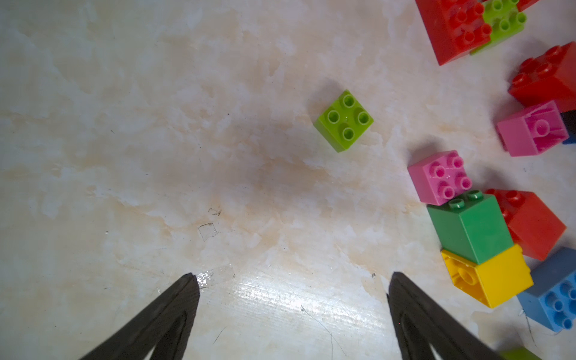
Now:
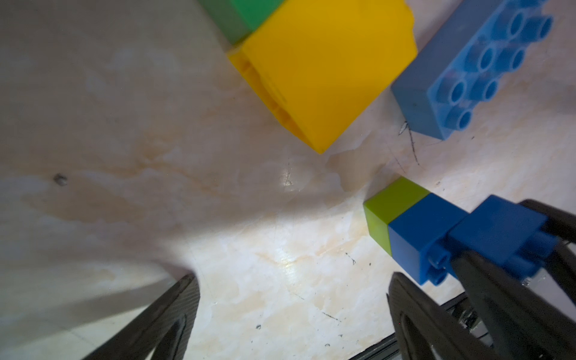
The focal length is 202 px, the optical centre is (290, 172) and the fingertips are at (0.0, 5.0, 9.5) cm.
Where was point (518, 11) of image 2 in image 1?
out of view
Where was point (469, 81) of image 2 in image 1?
[565, 301]
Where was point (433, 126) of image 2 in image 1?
[545, 319]
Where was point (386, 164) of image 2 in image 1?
[509, 334]
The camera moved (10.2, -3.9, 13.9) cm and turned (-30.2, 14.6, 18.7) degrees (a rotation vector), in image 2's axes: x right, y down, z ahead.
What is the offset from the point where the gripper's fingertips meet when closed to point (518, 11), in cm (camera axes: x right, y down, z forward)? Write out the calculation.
Match in image 1: out of view, so can't triangulate
Depth by eye ≈ 8.0 cm
Right of the camera ≈ 9.1 cm
Down from the camera ≈ -6.0 cm
Offset = (right, down, depth) − fingertips = (9.1, -6.0, 8.0) − (0.0, 5.0, 9.5) = (9.1, -11.0, -1.5) cm
Would closing now pinch that exact spot? no
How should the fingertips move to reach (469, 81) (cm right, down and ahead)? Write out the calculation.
Match in image 1: (565, 301)
Lens distortion: small, but non-square pixels can throw off triangulation
Depth by eye ≈ 8.9 cm
Right of the camera ≈ 8.0 cm
Down from the camera ≈ -3.8 cm
Offset = (right, down, depth) − fingertips = (8.0, -3.8, 8.9) − (0.0, 5.0, 9.5) = (8.0, -8.8, -0.6) cm
Would closing now pinch that exact spot? no
